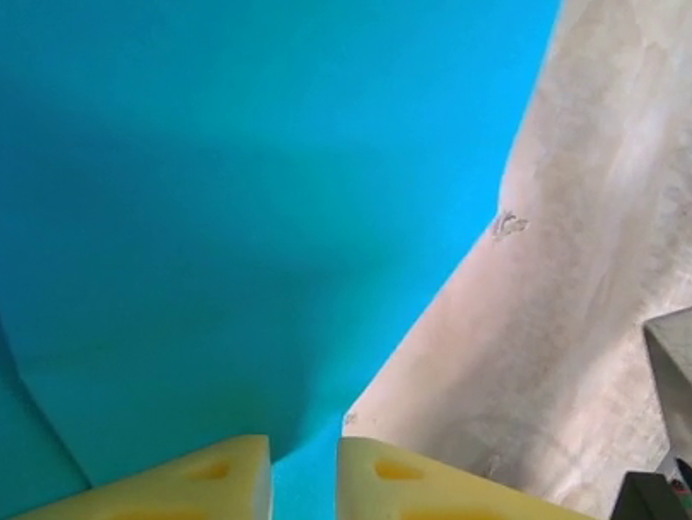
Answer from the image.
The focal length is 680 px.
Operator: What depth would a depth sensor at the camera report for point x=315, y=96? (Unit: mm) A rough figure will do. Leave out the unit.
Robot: 81
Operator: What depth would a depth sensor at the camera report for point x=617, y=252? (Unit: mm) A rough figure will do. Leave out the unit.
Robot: 196
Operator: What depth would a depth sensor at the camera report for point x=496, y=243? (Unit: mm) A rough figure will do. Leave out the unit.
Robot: 133
